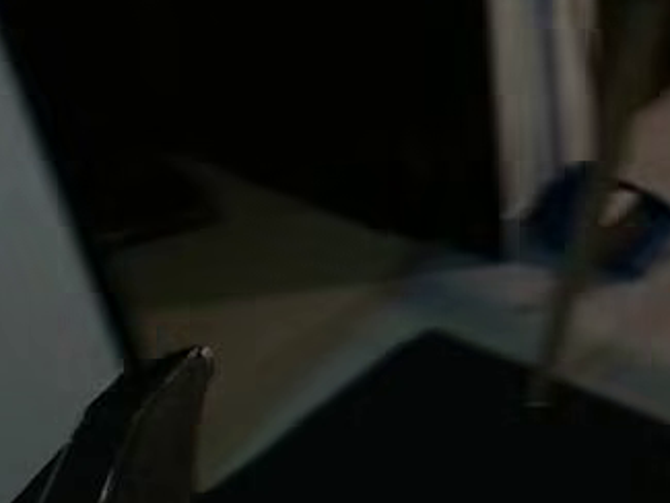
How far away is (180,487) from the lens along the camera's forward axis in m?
0.10

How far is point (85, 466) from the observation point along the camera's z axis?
0.08 metres

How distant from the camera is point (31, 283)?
1.02m

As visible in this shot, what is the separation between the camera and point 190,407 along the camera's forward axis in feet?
0.34

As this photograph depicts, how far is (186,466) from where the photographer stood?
0.332 ft

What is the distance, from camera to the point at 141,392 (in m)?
0.09
